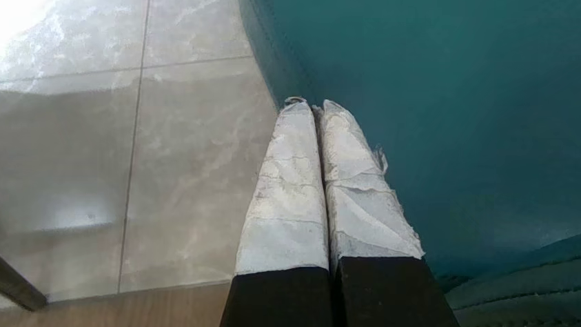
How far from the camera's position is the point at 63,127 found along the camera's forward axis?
0.995 meters

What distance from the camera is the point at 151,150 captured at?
95.8cm

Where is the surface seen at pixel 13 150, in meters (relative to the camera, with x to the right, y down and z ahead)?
(-0.604, -0.029, 0.955)

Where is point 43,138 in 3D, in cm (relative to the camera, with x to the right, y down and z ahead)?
(-54.9, -5.6, 97.5)

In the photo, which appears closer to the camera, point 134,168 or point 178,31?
point 134,168

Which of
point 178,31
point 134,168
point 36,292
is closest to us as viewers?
point 36,292

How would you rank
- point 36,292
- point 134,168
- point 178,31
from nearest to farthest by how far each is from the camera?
point 36,292 → point 134,168 → point 178,31

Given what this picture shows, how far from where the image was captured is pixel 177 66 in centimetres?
112.4

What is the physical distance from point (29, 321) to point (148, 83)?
57.9 cm

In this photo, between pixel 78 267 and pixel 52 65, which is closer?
pixel 78 267

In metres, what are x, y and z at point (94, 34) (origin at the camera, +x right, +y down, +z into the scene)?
(-0.542, -0.354, 1.203)

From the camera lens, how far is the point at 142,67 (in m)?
1.119

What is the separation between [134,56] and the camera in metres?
1.146

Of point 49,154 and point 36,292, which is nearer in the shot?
point 36,292

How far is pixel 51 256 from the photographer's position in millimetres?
806

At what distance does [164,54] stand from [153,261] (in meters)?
0.585

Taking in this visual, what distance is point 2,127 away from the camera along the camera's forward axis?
3.259 feet

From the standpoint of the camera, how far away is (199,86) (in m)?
1.077

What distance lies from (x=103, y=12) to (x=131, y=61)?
0.259 meters

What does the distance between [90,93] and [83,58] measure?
14.4 cm

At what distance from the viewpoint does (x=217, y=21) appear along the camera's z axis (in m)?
1.240

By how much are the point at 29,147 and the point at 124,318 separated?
466 millimetres

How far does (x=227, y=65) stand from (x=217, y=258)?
0.528 meters
